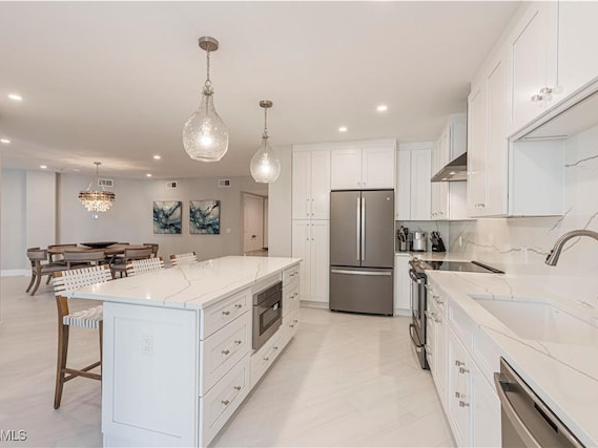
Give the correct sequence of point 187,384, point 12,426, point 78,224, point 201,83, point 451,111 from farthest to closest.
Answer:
point 78,224, point 451,111, point 201,83, point 12,426, point 187,384

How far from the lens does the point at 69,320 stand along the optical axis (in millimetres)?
2085

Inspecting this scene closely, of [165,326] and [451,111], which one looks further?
[451,111]

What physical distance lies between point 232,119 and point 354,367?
301 centimetres

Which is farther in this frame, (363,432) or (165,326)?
(363,432)

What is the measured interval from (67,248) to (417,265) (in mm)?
6733

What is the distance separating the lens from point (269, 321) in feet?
8.54

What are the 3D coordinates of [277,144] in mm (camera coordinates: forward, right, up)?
(4871, -340, 1264)

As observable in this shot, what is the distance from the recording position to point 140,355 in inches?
66.4

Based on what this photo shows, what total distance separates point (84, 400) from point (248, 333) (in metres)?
1.34

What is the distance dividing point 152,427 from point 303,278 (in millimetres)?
3263

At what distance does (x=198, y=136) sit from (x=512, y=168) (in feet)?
6.56

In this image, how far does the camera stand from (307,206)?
481 centimetres

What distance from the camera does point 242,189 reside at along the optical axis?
27.2 feet

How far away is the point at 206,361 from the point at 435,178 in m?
2.92

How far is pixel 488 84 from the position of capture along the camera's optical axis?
2213mm

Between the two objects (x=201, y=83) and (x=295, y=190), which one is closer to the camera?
(x=201, y=83)

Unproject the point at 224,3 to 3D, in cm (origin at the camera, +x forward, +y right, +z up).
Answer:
(171, -42, 123)

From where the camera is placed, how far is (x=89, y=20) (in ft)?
6.01

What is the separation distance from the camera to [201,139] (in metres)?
2.16

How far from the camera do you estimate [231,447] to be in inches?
71.1

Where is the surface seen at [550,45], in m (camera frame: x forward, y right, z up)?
(1.40, 1.11, 0.79)

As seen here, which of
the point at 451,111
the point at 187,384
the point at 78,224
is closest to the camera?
the point at 187,384
